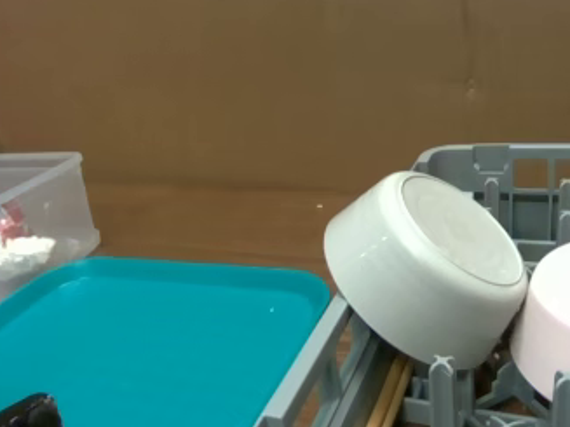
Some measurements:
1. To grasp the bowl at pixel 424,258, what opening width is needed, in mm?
Around 99 millimetres, I'd say.
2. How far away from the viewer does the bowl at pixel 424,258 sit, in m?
I'd estimate 0.267 metres.
